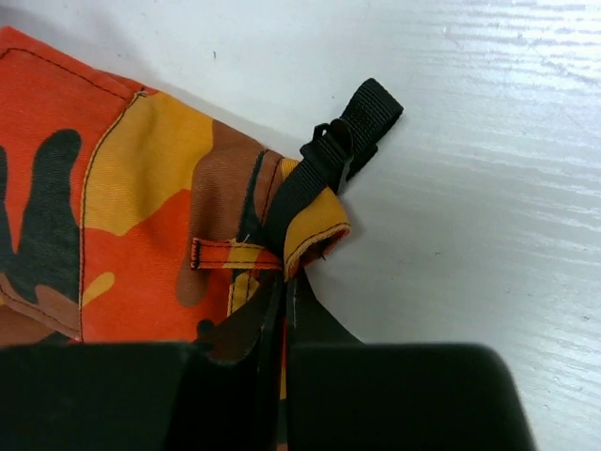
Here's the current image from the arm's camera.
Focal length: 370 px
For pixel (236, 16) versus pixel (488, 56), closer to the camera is pixel (488, 56).
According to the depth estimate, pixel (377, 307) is 14 centimeters from the camera.
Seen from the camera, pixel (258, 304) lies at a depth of 10 centimeters.
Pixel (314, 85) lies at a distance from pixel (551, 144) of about 8 centimeters.
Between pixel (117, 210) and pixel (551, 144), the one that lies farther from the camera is pixel (117, 210).
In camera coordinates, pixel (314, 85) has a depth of 14 centimeters.
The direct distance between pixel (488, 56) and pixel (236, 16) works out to 9 centimeters.
